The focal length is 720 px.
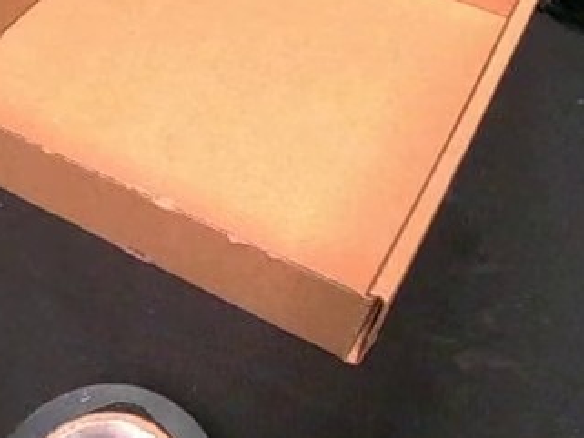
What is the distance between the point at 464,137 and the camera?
9.15 inches

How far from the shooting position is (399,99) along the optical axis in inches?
11.82

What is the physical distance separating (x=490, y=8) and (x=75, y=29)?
186 millimetres

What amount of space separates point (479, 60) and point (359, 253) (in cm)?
11.9

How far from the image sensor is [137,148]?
10.62 inches

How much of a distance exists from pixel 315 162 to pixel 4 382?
13.7cm

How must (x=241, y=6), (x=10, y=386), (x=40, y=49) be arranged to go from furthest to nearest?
(x=241, y=6) > (x=40, y=49) > (x=10, y=386)

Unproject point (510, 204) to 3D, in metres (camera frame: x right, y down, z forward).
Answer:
(0.079, -0.005, 0.274)

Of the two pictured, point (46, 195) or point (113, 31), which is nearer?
point (46, 195)

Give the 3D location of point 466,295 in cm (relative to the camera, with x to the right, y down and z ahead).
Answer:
(5.8, 2.6, 24.7)

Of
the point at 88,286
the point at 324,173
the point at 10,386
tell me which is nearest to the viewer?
the point at 10,386

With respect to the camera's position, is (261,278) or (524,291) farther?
(524,291)

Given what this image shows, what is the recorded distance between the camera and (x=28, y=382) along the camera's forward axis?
0.688 ft

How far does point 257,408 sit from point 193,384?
21 millimetres

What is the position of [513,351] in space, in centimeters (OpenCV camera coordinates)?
(7.0, 4.3, 23.7)

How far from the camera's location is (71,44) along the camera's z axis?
0.300 m

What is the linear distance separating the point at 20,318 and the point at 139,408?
58 millimetres

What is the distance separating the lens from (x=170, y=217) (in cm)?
21.5

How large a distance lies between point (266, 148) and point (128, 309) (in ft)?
0.281

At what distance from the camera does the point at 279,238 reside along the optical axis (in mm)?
252

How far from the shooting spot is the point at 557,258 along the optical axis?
261 mm

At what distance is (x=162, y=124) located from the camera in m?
0.278

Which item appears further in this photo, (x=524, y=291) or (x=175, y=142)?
(x=175, y=142)
